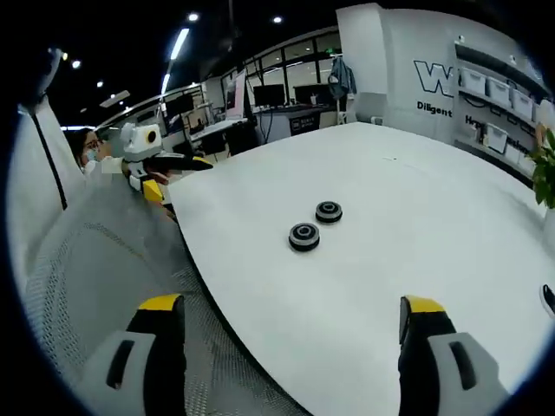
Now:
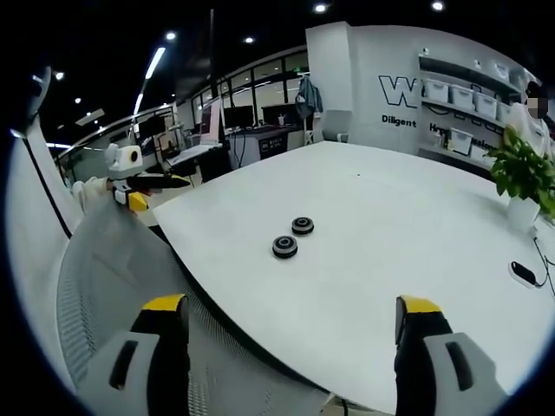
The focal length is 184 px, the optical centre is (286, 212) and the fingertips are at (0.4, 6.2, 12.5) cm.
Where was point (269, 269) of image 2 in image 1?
[284, 261]
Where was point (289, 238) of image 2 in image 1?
[310, 227]
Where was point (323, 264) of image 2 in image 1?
[348, 260]
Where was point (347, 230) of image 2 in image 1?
[378, 220]
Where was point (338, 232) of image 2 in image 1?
[368, 222]
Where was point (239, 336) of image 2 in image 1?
[235, 338]
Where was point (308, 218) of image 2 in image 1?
[335, 204]
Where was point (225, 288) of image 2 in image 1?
[230, 280]
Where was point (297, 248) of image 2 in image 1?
[319, 239]
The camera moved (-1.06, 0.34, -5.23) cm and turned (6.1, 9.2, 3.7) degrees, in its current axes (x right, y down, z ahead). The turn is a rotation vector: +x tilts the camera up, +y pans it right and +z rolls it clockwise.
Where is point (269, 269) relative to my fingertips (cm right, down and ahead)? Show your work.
In image 1: (284, 261)
Lens distortion: small
Without the rotation = (284, 261) rotated by (-6.1, -9.2, -3.7) degrees = (258, 285)
Parallax in y = 285 − 269 = 16 px
Pixels from centre = 285 − 212 = 73 px
Depth = (focal length × move down − pixels from centre × move ahead) / parallax = (184 × 0.34 − 73 × (-5.23)) / 16 = (62.56 − (-381.79)) / 16 = 444.35 / 16 = 27.8 cm
Right of the camera ≈ -2.7 cm
Down from the camera ≈ 8.9 cm
From the fingertips = (right, down, depth) − fingertips = (-2.7, 8.9, 27.8) − (0.4, 6.2, 12.5) = (-3.1, 2.7, 15.3) cm
Would closing now pinch that exact spot? no
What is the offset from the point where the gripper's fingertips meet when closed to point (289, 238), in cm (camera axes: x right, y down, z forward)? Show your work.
In image 1: (310, 227)
Lens distortion: small
Without the rotation = (310, 227) rotated by (-6.1, -9.2, -3.7) degrees = (282, 246)
Parallax in y = 246 − 238 = 8 px, too small to triangulate
Estimated depth ≈ 32.2 cm
Right of the camera = (x − centre x) × depth / focal length = (289 − 286) × 32.2 / 184 = 0.5 cm
Down from the camera = (y − centre y) × depth / focal length = (238 − 212) × 32.2 / 184 = 4.5 cm
From the fingertips = (right, down, depth) − fingertips = (0.5, 4.5, 32.2) − (0.4, 6.2, 12.5) = (0.1, -1.7, 19.7) cm
Would closing now pinch that exact spot? no
